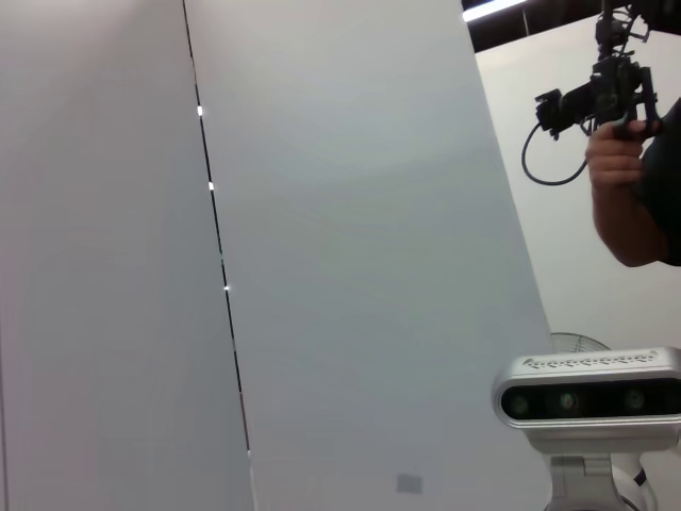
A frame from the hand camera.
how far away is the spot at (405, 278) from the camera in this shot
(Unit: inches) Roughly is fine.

33 in

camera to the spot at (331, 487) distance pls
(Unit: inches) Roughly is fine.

32 in

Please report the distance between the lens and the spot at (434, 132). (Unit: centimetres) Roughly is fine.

88 cm

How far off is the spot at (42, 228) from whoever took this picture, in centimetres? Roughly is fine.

60 cm

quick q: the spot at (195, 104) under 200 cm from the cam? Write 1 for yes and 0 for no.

1

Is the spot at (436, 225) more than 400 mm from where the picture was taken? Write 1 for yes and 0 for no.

1

